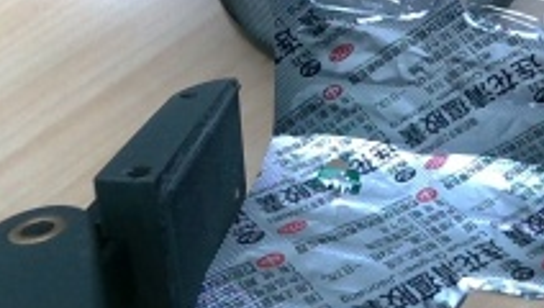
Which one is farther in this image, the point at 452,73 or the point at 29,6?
the point at 29,6

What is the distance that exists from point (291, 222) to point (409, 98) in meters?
0.035

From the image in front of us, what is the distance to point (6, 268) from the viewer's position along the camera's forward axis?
0.232ft

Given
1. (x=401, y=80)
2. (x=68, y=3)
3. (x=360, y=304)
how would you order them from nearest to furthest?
1. (x=360, y=304)
2. (x=401, y=80)
3. (x=68, y=3)

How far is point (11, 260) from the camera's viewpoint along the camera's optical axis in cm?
7.2

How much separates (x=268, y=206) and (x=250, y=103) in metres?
0.201

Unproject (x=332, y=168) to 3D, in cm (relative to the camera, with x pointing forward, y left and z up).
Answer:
(11.6, -1.3, -0.3)

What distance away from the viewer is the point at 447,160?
4.45 inches

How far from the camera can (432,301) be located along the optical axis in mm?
90

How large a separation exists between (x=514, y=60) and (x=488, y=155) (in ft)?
0.070

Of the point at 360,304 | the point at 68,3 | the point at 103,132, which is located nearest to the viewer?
the point at 360,304

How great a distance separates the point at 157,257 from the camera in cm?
7.9

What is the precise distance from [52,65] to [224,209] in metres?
0.268

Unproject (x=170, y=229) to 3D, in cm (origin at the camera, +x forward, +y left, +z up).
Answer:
(7.9, 1.3, -1.0)

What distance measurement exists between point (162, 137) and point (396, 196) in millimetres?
46

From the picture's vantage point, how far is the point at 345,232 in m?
0.102

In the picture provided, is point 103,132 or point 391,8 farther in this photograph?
point 103,132

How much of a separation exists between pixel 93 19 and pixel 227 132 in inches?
10.80

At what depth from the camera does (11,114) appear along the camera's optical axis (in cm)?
32.7

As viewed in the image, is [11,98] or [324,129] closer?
[324,129]

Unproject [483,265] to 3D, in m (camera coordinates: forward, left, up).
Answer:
(0.093, -0.037, -0.020)

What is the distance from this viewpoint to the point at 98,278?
0.068 metres

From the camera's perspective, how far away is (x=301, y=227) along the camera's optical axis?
0.342 ft
